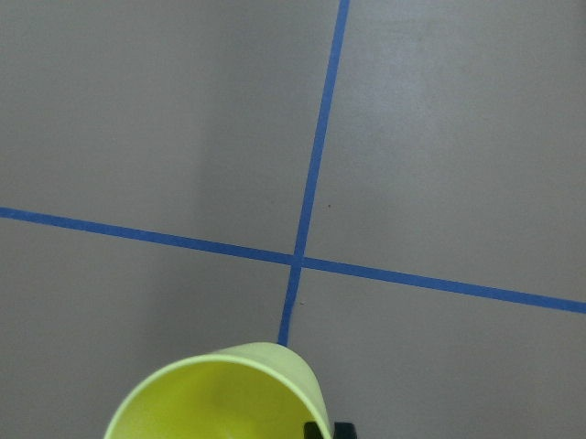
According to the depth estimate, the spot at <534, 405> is 374 mm from the camera.
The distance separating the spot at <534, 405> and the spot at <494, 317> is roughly 83 mm.
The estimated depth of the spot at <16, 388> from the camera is 394 mm.
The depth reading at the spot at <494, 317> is 386 mm.
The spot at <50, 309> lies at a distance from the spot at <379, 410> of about 321 mm.
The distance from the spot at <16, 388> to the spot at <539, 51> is 599 mm.
